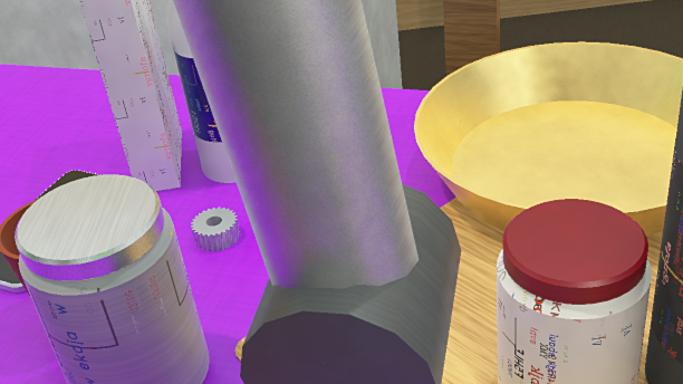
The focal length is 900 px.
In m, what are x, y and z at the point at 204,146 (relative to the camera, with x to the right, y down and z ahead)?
(-0.111, -0.037, 0.732)

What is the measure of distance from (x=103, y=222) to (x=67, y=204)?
0.033 m

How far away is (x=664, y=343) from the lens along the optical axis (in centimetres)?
49.2

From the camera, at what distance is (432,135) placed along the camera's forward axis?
2.336 ft

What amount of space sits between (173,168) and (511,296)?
35.8 centimetres

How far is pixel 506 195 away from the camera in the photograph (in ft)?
2.230

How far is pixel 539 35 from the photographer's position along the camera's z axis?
2822mm

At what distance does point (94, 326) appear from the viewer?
1.597 ft

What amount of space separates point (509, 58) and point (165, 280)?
399mm

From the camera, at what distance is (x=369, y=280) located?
0.319 meters

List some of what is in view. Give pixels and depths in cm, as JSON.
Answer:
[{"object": "pan", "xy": [557, 130], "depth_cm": 74.4}, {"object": "box", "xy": [130, 58], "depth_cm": 67.6}, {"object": "jar", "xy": [571, 313], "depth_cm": 45.0}]

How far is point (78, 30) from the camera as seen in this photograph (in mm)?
1631

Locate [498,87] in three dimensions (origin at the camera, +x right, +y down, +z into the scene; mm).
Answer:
(132, -88, 773)

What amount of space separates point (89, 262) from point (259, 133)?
0.219 meters

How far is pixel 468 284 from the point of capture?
611 millimetres
